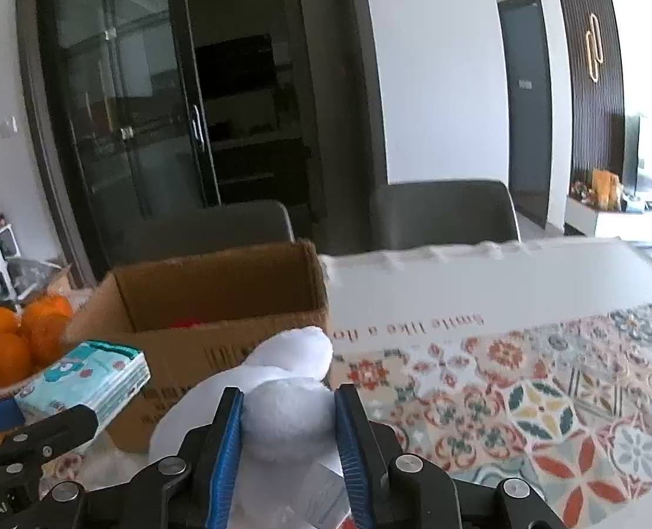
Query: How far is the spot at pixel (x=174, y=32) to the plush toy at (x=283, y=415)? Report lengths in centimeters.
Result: Looks like 160.6 cm.
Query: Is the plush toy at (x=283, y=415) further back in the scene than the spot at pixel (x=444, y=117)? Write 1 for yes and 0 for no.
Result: 0
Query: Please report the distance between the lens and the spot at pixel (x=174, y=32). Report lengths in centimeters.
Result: Roughly 118.4 cm.
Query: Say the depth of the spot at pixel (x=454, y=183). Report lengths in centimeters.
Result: The camera is 77.2 cm from the spot at pixel (x=454, y=183).
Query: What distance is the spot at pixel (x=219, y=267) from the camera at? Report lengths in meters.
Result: It's about 0.367 m away.
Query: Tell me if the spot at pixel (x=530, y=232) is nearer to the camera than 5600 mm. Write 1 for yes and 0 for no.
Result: 1
